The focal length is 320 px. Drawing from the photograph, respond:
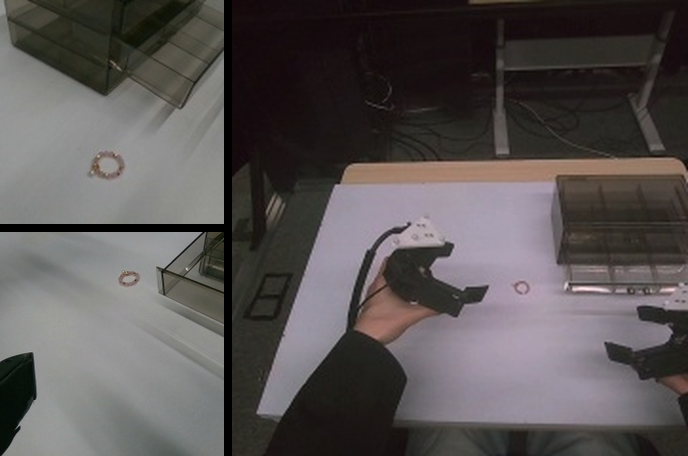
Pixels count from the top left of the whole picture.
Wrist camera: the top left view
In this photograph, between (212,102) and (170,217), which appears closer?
(170,217)

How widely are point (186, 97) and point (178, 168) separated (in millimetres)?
61

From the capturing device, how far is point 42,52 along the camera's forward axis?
34.6 cm

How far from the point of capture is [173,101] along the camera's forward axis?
279 millimetres

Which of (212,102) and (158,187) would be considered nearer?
(158,187)

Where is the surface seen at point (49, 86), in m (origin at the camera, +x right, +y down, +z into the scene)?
(-0.064, -0.026, 0.330)

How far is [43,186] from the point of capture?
251 millimetres

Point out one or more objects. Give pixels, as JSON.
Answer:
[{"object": "pink bead ring", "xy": [108, 164]}]

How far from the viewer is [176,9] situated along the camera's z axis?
367mm

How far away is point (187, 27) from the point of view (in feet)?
1.417

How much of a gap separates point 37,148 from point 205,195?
0.483 feet

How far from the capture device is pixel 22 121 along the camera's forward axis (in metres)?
0.295

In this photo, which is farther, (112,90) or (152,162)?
(112,90)

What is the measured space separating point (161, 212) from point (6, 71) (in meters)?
0.215

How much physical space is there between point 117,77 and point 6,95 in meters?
0.110

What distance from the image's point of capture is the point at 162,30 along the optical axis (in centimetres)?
36.2

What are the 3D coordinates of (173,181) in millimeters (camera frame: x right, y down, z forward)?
(51, 59, 264)

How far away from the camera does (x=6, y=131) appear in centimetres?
28.5
